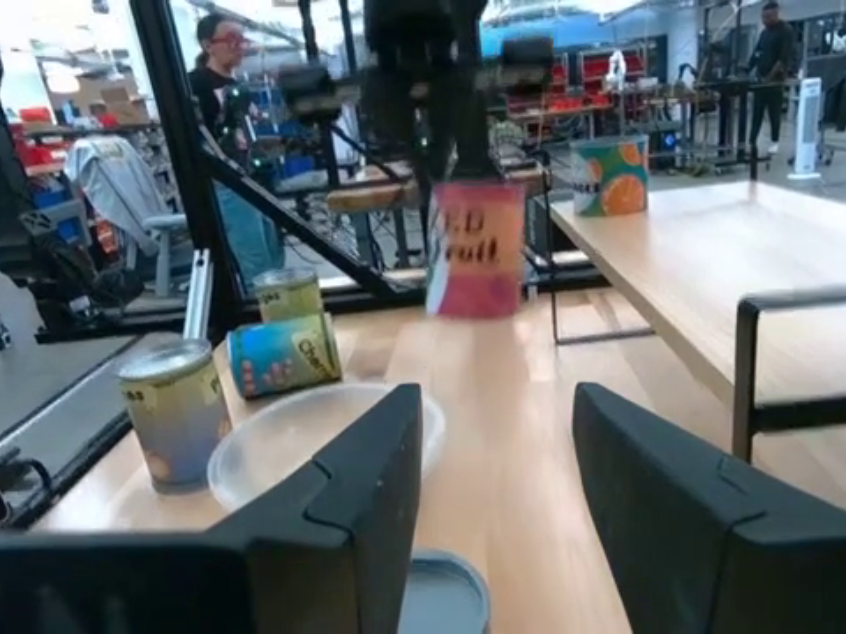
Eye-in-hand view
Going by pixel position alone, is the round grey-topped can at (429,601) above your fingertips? no
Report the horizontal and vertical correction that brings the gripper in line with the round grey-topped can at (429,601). 0.8in left, 5.4in down
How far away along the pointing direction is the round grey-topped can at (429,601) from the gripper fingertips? 3.3in
